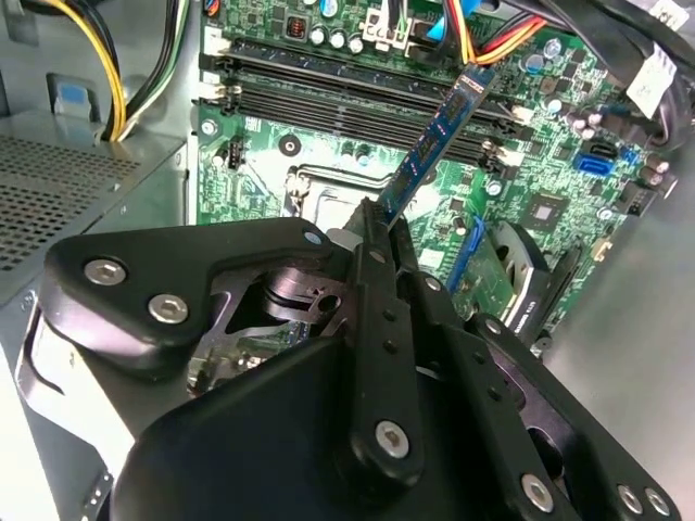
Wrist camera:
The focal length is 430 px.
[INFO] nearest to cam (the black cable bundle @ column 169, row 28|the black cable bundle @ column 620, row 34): The black cable bundle @ column 620, row 34
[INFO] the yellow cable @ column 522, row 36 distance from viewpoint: 16.2 centimeters
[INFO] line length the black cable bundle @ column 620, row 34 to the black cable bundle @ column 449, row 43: 5.8 centimeters
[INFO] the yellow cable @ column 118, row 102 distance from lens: 19.8 centimeters
